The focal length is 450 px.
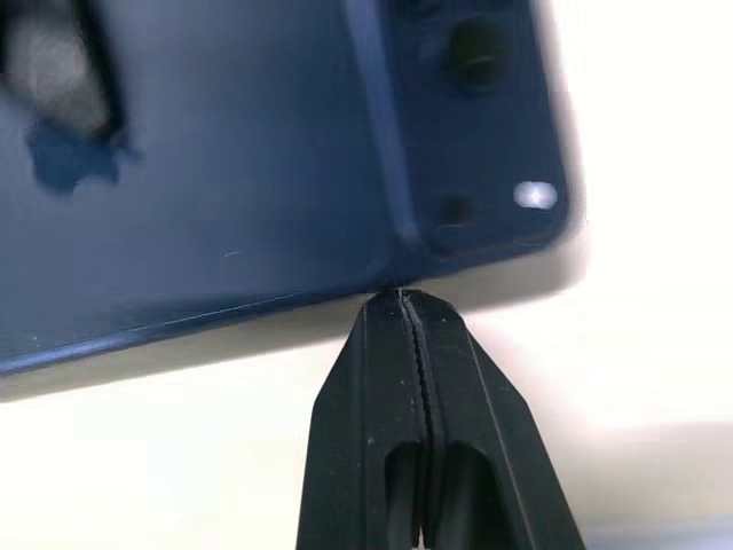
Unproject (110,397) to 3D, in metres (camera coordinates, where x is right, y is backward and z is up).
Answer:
(-0.057, -0.102, -0.028)

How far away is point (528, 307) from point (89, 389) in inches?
3.99

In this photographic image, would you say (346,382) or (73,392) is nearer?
(346,382)

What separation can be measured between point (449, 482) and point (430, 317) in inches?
1.10

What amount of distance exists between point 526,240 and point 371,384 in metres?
0.045

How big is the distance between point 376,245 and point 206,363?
0.049m

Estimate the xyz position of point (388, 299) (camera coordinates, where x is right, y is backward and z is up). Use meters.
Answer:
(0.005, -0.084, -0.005)

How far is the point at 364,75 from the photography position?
8.7cm

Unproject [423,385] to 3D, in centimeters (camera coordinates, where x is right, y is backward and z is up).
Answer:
(0.9, -6.6, -1.6)

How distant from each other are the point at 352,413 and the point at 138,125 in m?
0.070

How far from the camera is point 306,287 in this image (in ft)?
0.293

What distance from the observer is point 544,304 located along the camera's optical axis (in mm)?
104

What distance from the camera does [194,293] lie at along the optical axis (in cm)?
9.4

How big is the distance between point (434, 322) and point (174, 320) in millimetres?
55

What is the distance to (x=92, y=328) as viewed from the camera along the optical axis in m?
0.096

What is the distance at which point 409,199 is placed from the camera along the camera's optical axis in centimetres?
8.7

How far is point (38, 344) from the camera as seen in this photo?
97mm

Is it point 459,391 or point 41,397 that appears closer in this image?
point 459,391

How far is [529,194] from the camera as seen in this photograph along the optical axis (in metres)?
0.087

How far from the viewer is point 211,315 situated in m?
0.094

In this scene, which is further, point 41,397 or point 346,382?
point 41,397
